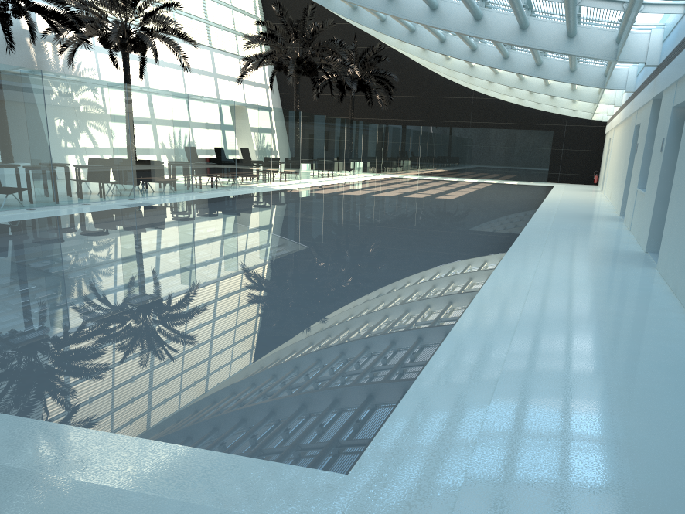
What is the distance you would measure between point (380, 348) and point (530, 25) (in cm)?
1131

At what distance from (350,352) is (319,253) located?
5.12 meters

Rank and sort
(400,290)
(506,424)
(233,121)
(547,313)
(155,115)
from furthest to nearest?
(233,121), (155,115), (400,290), (547,313), (506,424)

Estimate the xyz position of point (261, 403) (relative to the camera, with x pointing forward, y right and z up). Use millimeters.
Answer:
(4111, -504, -896)

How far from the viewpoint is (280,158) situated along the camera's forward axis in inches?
1040

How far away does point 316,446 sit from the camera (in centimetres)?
350

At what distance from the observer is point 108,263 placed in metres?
8.72

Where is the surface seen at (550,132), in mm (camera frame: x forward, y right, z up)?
(37144, 10952, 6398)

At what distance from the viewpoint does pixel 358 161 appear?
35.8 m

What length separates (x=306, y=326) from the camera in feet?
19.7

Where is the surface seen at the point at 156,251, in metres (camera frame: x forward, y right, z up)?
(9.84, -2.64, 0.06)

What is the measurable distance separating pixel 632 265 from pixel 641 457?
7169mm

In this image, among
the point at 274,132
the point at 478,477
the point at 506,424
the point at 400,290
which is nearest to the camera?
the point at 478,477

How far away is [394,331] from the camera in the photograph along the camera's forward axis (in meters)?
5.92

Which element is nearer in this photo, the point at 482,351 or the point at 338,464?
the point at 338,464

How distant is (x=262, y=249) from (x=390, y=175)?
96.9 feet

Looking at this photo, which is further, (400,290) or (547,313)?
(400,290)

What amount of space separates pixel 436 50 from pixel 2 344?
1832 cm

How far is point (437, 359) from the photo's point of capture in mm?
5128

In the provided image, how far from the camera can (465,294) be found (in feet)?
25.1

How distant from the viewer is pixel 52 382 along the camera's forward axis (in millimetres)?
4360

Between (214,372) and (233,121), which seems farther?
(233,121)

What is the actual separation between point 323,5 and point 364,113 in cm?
1933
